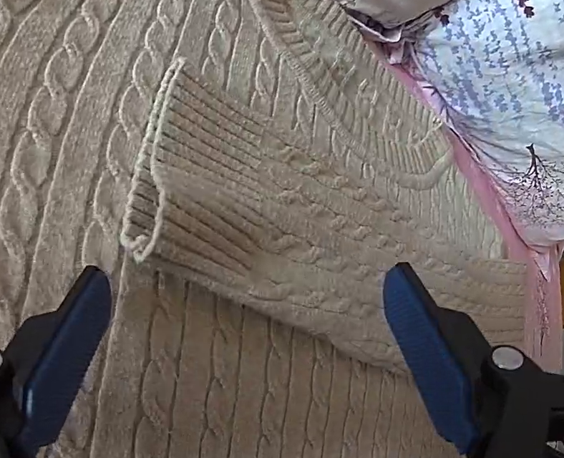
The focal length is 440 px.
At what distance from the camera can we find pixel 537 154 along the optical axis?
1.146 ft

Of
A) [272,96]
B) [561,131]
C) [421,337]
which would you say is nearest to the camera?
[421,337]

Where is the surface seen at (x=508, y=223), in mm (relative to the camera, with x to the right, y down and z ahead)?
(259, 2, 457)

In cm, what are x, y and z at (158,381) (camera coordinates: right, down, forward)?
(-3.9, 5.0, 13.3)

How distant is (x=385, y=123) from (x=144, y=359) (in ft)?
0.74

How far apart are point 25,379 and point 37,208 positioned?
6.5cm

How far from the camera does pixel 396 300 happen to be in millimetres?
111

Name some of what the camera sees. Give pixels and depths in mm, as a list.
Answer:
- ribbed neckline (324,52): 248 mm

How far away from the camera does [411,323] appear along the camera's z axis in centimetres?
10.1

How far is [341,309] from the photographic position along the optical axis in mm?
201

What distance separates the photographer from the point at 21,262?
0.11 meters

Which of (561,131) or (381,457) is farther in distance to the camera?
(561,131)

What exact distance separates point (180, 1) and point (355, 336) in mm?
173

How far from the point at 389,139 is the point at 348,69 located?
0.06 m

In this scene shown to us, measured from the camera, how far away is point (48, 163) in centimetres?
12.0

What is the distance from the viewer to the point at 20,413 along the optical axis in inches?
2.46

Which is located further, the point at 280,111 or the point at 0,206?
the point at 280,111

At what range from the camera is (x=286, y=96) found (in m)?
0.21
